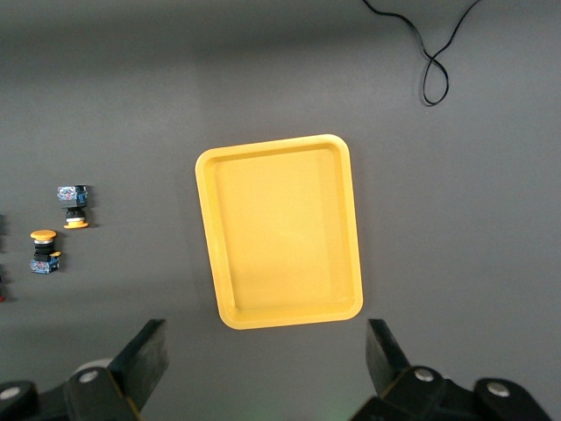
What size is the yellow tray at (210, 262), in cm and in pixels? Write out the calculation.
True size ≈ 33.8 cm
Edges: (270, 141), (290, 325)
Apparent size = √((290 - 270)² + (325 - 141)²) = 185 px
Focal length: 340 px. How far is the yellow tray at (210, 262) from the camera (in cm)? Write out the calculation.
Depth = focal length × true size / apparent size = 340 × 33.8 / 185 = 62.1 cm
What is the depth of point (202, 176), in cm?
58.9
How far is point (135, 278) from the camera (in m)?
0.66
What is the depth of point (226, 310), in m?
0.64
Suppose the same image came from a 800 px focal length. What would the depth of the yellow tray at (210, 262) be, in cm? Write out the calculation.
Depth = focal length × true size / apparent size = 800 × 33.8 / 185 = 146.2 cm
